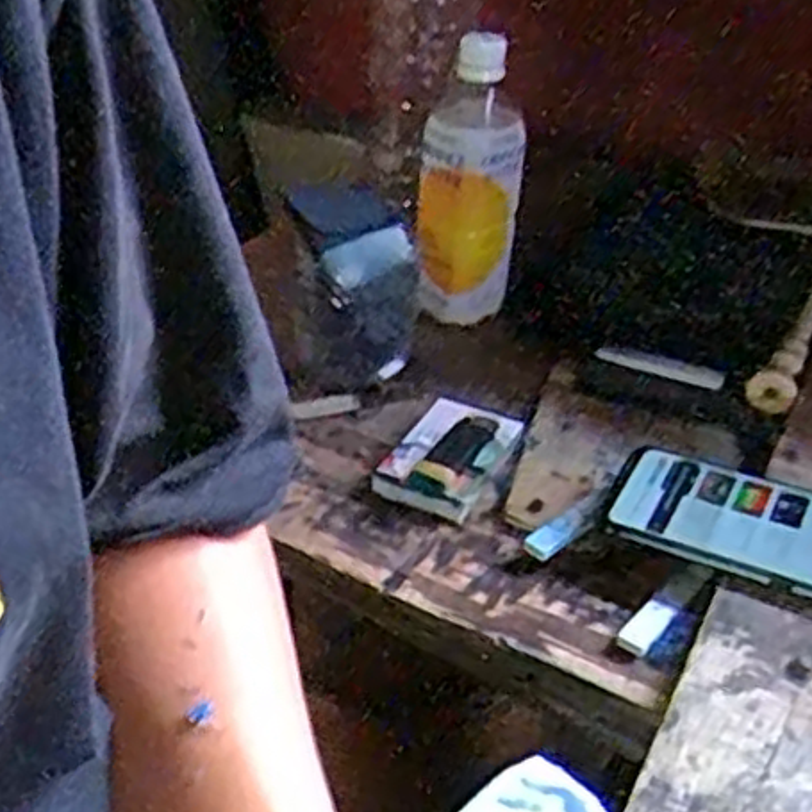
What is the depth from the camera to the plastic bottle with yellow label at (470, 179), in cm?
75.3
